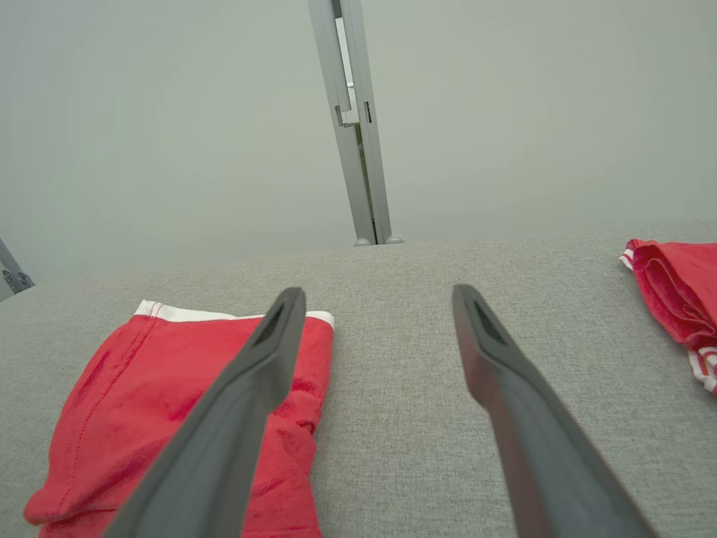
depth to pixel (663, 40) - 51.8 cm
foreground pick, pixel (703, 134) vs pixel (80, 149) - Pixel (703, 134)
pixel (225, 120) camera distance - 69.9 cm
